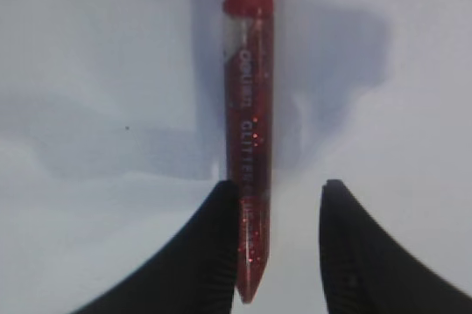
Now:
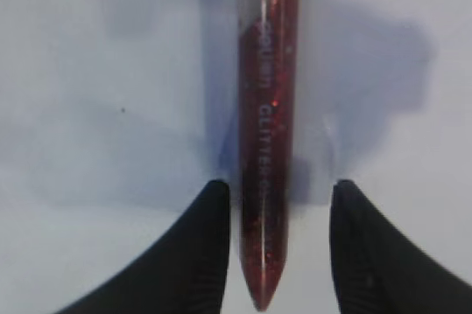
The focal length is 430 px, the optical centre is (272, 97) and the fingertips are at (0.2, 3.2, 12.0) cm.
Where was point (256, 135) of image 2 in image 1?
[239, 146]
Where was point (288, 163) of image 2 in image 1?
[268, 168]
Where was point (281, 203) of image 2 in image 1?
[263, 203]
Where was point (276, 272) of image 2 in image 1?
[260, 266]
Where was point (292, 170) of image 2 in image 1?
[271, 171]
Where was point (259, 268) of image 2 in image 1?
[245, 264]
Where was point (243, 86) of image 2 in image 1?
[228, 105]
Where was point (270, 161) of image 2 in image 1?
[251, 169]
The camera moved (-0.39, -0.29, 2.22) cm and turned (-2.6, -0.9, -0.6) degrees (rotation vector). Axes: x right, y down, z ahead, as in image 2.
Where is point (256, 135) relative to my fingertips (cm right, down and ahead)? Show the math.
Same point in image 1: (239, 146)
Lens distortion: small
With the camera's turn undone = (239, 146) rotated by (2.6, 0.9, 0.6) degrees = (246, 126)
Parallax in x = 246 - 256 = -10 px
Pixels from centre = 246 - 272 = -26 px
Depth = (focal length * move right - pixels from centre * move ahead) / parallax = (430 * (-0.39) - (-26) * 2.22) / (-10) = (-167.7 - (-57.72)) / (-10) = -109.98 / (-10) = 11.0 cm
Right of the camera = (x - centre x) * depth / focal length = (256 - 272) * 11.0 / 430 = -0.4 cm
Down from the camera = (y - centre y) * depth / focal length = (135 - 97) * 11.0 / 430 = 1.0 cm
From the fingertips = (right, down, depth) - fingertips = (-0.4, 1.0, 11.0) - (0.2, 3.2, 12.0) = (-0.6, -2.2, -1.0) cm
Between the fingers? no
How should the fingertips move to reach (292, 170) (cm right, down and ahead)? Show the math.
Same point in image 1: (271, 171)
Lens distortion: small
With the camera's turn undone = (271, 171) rotated by (2.6, 0.9, 0.6) degrees = (277, 151)
Parallax in y = 151 - 170 = -19 px
Pixels from centre = 151 - 97 = 54 px
Depth = (focal length * move down - pixels from centre * move ahead) / parallax = (430 * (-0.29) - 54 * 2.22) / (-19) = (-124.7 - 119.88) / (-19) = -244.58 / (-19) = 12.9 cm
Right of the camera = (x - centre x) * depth / focal length = (292 - 272) * 12.9 / 430 = 0.6 cm
Down from the camera = (y - centre y) * depth / focal length = (170 - 97) * 12.9 / 430 = 2.2 cm
From the fingertips = (right, down, depth) - fingertips = (0.6, 2.2, 12.9) - (0.2, 3.2, 12.0) = (0.4, -1.0, 0.9) cm
Between the fingers? maybe
